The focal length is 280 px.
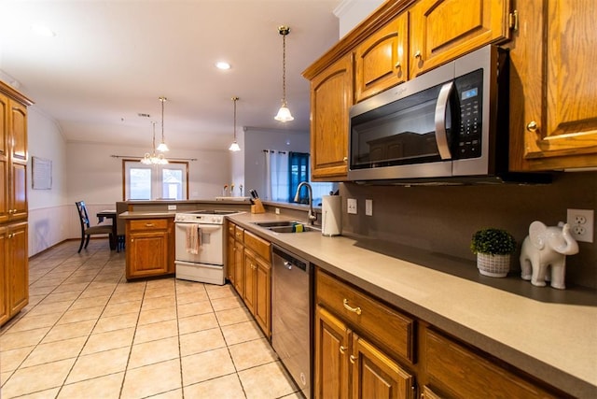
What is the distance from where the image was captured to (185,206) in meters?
4.37

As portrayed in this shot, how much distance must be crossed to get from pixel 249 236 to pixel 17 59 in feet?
10.7

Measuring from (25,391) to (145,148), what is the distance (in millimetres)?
6574

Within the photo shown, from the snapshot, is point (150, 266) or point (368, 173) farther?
point (150, 266)

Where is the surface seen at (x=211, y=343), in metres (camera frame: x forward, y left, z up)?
(2.25, 0.69, -1.14)

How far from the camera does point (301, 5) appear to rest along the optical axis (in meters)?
2.17

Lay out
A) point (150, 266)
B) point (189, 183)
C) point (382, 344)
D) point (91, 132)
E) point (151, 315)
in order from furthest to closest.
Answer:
point (189, 183) > point (91, 132) > point (150, 266) > point (151, 315) > point (382, 344)

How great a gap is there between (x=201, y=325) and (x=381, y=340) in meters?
2.02

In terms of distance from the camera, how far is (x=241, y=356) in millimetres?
2082

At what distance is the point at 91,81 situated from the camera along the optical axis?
3.71 meters

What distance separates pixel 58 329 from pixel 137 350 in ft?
3.00

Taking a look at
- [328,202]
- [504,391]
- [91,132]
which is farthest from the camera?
[91,132]

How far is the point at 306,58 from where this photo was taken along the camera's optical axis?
10.0 feet

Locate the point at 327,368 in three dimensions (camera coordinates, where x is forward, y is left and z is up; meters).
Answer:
(1.34, -0.14, -0.80)

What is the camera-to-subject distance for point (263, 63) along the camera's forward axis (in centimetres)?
315

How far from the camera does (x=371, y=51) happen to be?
1.49 m

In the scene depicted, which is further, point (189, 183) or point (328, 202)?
point (189, 183)

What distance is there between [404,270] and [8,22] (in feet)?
11.8

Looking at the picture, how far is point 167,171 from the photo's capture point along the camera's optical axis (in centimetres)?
755

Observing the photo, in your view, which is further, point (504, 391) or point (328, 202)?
point (328, 202)

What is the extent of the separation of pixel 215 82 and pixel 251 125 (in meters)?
2.30

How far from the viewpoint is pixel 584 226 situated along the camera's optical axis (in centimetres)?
94

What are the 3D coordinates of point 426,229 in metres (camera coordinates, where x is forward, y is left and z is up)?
(1.51, -0.68, -0.16)
